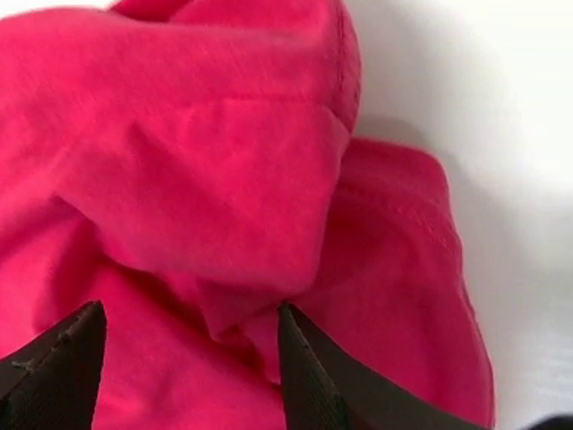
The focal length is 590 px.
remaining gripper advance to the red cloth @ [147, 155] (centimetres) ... 2.4
